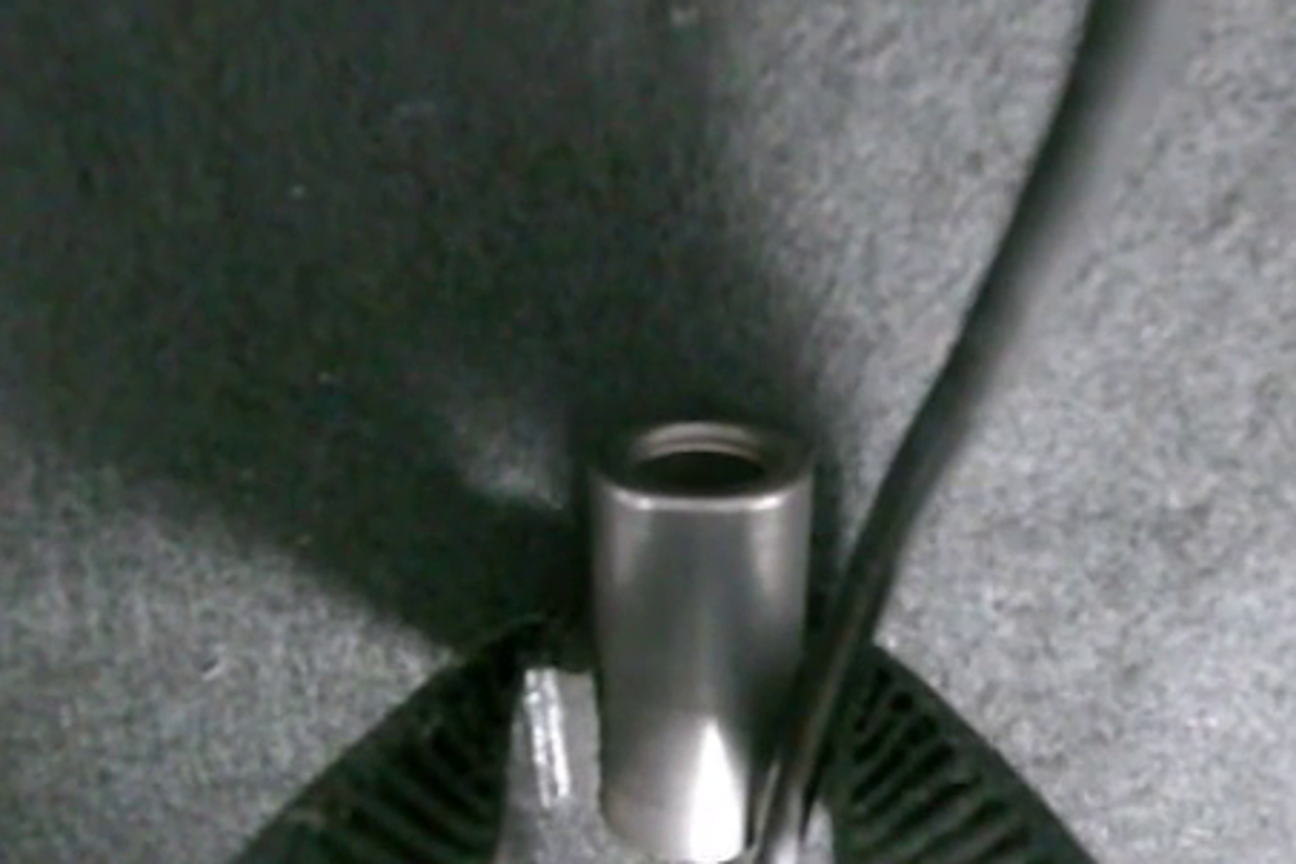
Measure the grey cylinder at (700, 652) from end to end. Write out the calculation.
Actual span ≈ 4.0 cm
Edge pixels: (700, 424), (700, 862)
Apparent span = 862 − 424 = 438 px
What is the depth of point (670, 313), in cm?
10.9
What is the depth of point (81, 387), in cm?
11.2
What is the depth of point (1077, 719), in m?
0.123
